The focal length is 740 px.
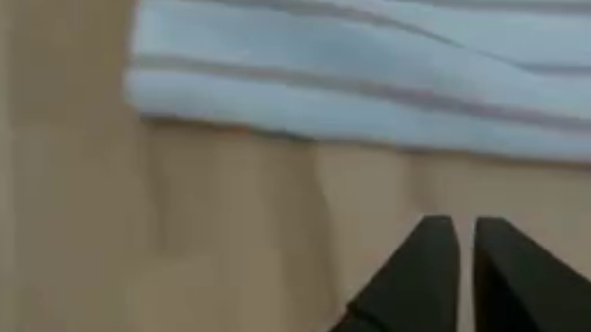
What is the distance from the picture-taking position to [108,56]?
36.8cm

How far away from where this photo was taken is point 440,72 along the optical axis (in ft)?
1.079

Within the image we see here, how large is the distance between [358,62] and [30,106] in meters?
0.157

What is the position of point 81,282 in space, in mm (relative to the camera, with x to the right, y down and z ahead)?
(-91, 50, 341)

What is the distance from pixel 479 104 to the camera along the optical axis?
0.322 meters

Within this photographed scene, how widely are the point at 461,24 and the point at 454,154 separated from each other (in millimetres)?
63

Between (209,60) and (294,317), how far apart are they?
12.4 cm

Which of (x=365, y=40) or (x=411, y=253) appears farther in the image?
(x=365, y=40)

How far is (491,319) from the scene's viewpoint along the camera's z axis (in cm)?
9.1

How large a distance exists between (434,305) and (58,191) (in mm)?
304

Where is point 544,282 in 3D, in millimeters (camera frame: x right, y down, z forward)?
(28, 13, 80)

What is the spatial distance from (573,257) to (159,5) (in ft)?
0.699

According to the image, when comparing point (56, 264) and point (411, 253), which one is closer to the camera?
point (411, 253)

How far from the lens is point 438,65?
12.99 inches

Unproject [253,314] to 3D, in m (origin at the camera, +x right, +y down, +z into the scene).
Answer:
(-0.016, 0.062, 0.321)

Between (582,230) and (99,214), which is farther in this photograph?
(99,214)

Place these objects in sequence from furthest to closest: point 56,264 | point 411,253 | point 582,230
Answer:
point 56,264 → point 582,230 → point 411,253

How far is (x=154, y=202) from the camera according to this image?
343 millimetres

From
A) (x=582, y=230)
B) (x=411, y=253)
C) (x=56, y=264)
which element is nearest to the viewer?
(x=411, y=253)

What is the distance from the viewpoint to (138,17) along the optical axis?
1.135 ft

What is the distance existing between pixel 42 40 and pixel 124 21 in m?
0.042

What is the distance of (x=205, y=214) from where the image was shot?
1.106 feet

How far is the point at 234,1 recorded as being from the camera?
1.141 ft
